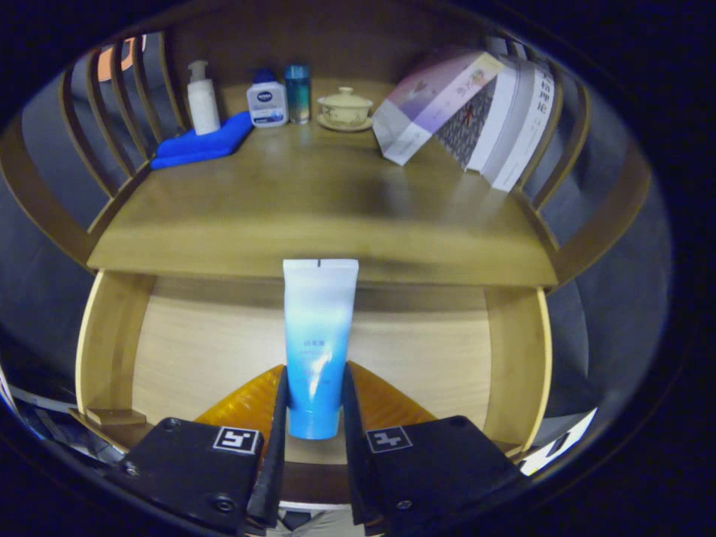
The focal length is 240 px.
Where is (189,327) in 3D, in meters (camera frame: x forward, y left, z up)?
(0.232, 0.202, -0.084)

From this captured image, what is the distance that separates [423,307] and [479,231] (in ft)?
0.426

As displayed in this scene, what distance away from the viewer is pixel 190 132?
0.875ft

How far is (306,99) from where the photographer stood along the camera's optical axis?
0.931 ft

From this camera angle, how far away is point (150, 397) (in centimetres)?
16.2

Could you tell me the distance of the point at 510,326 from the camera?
24.9cm

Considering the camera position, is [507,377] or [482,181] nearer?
[507,377]

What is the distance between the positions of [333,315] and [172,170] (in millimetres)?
322

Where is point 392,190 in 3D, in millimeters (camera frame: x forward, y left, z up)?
(235, -38, 92)

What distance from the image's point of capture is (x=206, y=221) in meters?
0.185

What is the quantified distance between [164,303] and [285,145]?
29.6 cm

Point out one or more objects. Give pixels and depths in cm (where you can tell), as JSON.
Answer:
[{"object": "folded blue cloth", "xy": [201, 144], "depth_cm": 23.3}, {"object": "white pump bottle", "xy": [203, 99]}, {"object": "blue can", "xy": [298, 93], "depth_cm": 26.7}, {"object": "white-to-blue squeeze tube", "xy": [317, 343], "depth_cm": 11.4}, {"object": "pulled-out wooden drawer", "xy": [112, 343]}, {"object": "wooden countertop", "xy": [320, 209], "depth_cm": 20.7}]

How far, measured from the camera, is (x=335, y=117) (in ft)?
0.913

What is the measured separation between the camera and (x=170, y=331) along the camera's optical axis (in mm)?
222

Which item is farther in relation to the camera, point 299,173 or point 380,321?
point 380,321

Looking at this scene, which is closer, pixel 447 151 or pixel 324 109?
pixel 324 109

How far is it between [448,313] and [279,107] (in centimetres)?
42.2

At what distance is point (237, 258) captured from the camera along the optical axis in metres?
0.169
